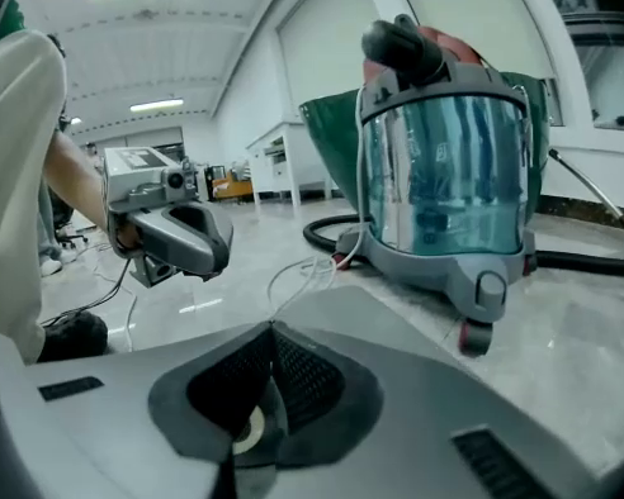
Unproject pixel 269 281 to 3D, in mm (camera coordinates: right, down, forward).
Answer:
(-96, 76, 433)

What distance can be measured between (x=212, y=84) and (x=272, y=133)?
3342 mm

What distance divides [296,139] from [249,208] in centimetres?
88.6

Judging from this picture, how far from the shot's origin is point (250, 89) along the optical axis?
2.445 metres

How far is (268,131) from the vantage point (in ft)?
5.124

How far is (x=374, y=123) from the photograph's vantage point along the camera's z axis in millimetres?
271

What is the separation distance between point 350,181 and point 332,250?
0.510 metres

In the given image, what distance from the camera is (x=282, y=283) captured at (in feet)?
1.388

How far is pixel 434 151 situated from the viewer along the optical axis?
0.225 meters

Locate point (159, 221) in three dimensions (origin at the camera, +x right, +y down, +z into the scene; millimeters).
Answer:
(-135, -23, 136)

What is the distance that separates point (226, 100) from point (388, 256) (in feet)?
16.494

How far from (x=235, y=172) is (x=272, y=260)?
2383 millimetres

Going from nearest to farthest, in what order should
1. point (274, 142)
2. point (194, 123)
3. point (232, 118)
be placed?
point (274, 142), point (232, 118), point (194, 123)

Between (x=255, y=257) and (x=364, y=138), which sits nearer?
(x=364, y=138)

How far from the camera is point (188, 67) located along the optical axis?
86.46 inches

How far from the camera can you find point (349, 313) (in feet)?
0.902

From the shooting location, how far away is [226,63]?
97.90 inches

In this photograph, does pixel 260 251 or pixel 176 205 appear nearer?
pixel 176 205

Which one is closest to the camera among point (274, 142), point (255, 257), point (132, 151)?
point (132, 151)

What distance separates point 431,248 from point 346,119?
0.717 m

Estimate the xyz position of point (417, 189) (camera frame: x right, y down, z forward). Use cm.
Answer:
(15.8, -8.4, 26.4)

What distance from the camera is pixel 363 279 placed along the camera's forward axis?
0.428 m

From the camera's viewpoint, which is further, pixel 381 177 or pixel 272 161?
pixel 272 161
